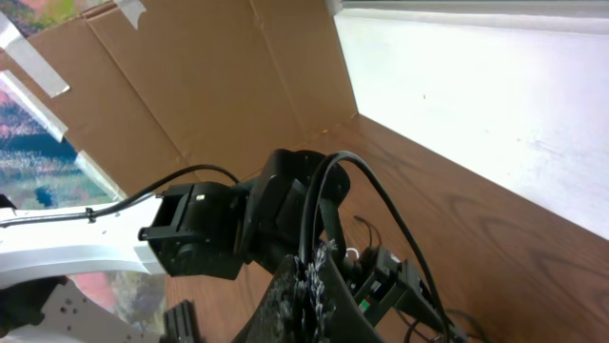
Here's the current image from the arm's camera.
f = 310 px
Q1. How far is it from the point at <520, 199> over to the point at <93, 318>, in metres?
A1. 0.783 m

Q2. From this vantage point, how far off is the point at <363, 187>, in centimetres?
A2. 83.5 cm

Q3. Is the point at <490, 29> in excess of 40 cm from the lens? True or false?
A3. True

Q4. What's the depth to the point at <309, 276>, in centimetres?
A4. 7.8 cm

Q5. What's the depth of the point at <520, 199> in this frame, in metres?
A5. 0.646 m

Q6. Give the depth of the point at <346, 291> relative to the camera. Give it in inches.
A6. 2.8 in

